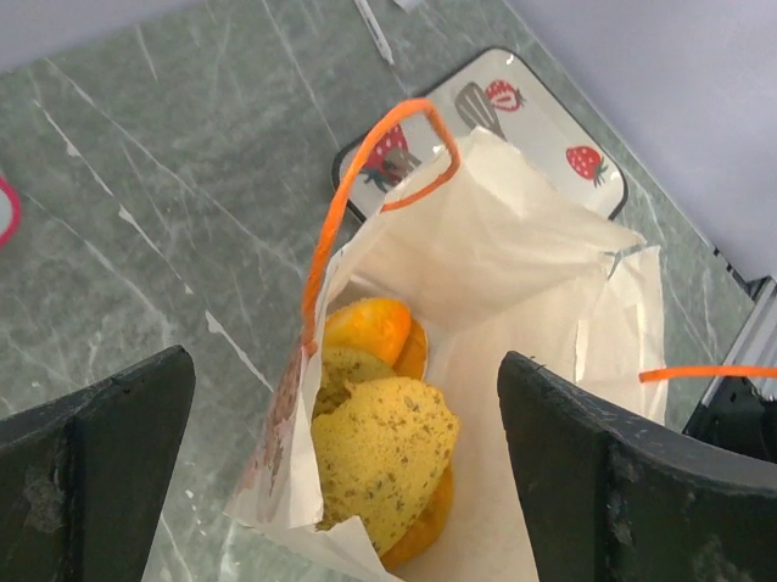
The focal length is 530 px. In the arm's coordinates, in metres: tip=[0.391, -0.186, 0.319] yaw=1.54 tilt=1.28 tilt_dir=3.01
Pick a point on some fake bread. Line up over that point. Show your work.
Fake bread: pixel (384, 443)
Going straight down, the gripper lands at: (301, 388)
Offset right in the picture ≈ 0.076 m
Offset up in the picture ≈ -0.007 m
Picture right, in the arm's axes = (cos(yaw), sin(yaw)) = (cos(1.54), sin(1.54)) = (0.031, 1.000)
Picture up, in the arm's axes = (-sin(yaw), cos(yaw)) = (-1.000, 0.031)
Move = offset right · picture right + offset up · picture up = 0.076 · (0.031, 1.000) + (-0.007) · (-1.000, 0.031) = (0.009, 0.076) m
Goal = tip + move = (0.391, -0.186) + (0.009, 0.076) = (0.400, -0.110) m
Length of the move = √(0.009² + 0.076²) = 0.077 m
Lined up already (within 0.02 m)? 0.077 ≥ 0.02, so no
